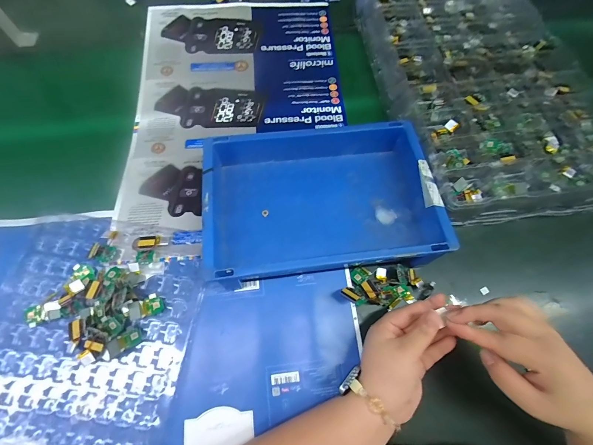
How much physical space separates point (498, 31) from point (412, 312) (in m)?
0.551

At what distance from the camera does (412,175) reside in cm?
41.2

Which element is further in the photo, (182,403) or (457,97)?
(457,97)

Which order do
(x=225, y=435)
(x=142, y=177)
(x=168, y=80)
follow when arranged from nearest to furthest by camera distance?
(x=225, y=435), (x=142, y=177), (x=168, y=80)

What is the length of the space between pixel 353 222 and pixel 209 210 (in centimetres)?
20.8

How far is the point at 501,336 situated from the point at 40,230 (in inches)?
22.69

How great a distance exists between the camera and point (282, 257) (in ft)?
1.430

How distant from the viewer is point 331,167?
18.62 inches

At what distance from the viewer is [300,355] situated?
1.186ft

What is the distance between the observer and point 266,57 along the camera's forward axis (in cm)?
57.4

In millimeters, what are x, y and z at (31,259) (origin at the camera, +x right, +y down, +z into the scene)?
(-357, 50, 390)

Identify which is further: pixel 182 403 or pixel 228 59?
pixel 228 59

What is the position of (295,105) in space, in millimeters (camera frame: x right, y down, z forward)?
(-1, -215, 532)

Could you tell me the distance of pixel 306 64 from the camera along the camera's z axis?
57.0cm

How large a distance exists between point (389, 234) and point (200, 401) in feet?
1.054

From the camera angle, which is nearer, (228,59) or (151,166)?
(151,166)

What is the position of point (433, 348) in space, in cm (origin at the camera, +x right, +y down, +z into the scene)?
(15.5, 14.2, 32.6)

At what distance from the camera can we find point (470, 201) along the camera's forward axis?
0.399 meters

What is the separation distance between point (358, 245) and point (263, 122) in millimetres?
279

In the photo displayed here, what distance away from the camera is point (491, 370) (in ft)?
0.934

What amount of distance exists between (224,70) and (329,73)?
203 mm

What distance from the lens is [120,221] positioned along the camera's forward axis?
1.370 feet

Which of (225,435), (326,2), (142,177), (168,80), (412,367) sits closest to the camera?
(412,367)
